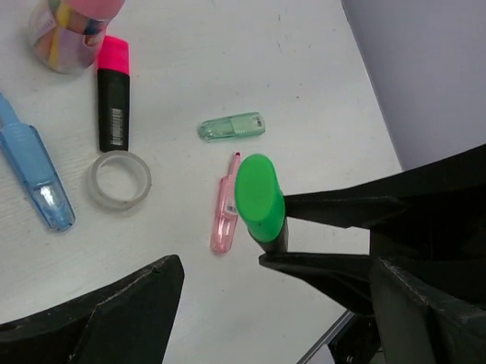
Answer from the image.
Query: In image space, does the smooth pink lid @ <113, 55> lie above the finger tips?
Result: Yes.
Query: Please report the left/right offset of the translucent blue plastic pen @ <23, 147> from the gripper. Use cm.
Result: Looks like 19.6 centimeters to the left.
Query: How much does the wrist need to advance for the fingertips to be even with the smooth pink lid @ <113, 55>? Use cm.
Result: The smooth pink lid @ <113, 55>: 23.8 centimeters.
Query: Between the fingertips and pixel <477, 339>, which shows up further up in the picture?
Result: In the picture, the fingertips appear further up.
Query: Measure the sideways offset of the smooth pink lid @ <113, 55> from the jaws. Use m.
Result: It comes to 0.153 meters to the left.
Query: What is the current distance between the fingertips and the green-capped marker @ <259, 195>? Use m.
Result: Roughly 0.032 meters.
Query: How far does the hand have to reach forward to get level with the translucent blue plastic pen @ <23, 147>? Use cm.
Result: That'd be 13.4 centimeters.
